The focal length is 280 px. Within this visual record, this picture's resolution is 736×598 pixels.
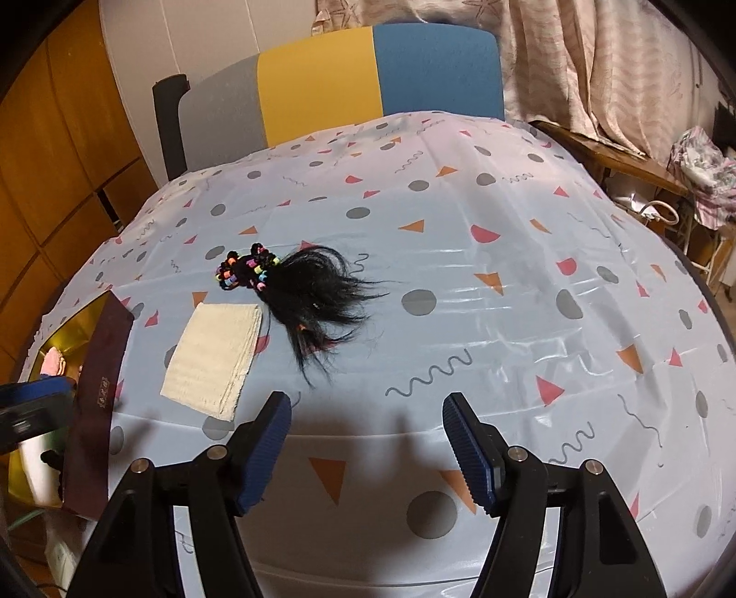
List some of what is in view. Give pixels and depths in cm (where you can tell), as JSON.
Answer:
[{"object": "gold tray", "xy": [60, 336]}, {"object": "chair", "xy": [322, 88], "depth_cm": 62.1}, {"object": "folded cream cloth", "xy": [214, 357], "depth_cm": 21.5}, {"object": "cluttered side table", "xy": [646, 166]}]

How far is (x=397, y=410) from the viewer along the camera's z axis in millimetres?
185

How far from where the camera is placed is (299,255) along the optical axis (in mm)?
245

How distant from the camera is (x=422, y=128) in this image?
1.476 ft

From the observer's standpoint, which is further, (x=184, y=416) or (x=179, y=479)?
(x=184, y=416)

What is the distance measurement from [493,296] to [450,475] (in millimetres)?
156

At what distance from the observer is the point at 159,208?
518mm

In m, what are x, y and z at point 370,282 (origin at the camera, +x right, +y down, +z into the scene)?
(0.005, -0.036, 0.262)

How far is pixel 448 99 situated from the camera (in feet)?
1.980

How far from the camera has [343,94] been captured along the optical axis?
634 mm

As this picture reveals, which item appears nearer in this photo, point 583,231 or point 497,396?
point 497,396

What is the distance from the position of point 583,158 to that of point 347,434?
845 millimetres

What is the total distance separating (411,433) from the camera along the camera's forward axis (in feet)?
0.570

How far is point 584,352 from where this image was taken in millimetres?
182

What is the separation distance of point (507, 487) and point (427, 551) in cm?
10.6

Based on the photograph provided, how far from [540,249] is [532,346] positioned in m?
0.115

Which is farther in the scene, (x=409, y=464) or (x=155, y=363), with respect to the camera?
(x=155, y=363)

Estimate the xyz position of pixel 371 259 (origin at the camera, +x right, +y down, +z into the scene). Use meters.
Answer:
(0.005, -0.062, 0.283)
